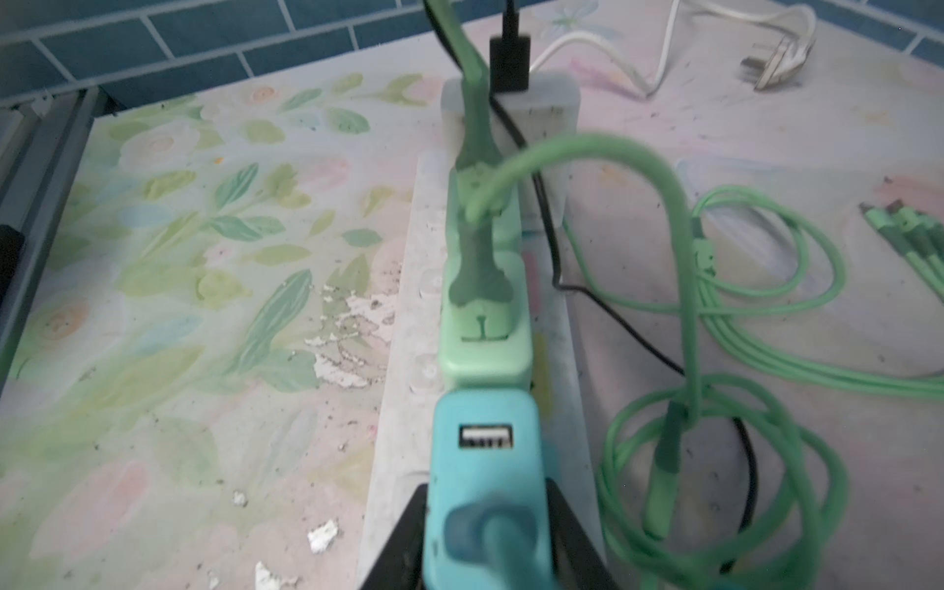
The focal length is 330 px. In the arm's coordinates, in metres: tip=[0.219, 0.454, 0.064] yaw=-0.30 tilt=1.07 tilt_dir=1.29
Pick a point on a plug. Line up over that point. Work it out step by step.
Plug: pixel (781, 66)
Spot straight below the gripper: (476, 498)
Error right in the image ≈ 0.247 m
Error up in the image ≈ 0.289 m
Image right, in the arm's axes = (cos(yaw), sin(yaw)) = (cos(-0.30), sin(-0.30)) = (0.955, -0.296)
Image up, in the arm's axes = (-sin(yaw), cos(yaw)) = (0.296, 0.955)
Move = error right × image right + error up × image up = 0.247 × (0.955, -0.296) + 0.289 × (0.296, 0.955) = (0.321, 0.203) m
Goal = tip + move = (0.219, 0.454) + (0.321, 0.203) = (0.540, 0.657) m
Length of the move = √(0.321² + 0.203²) = 0.380 m
Lined up to begin with (within 0.02 m)? 0.380 ≥ 0.02, so no
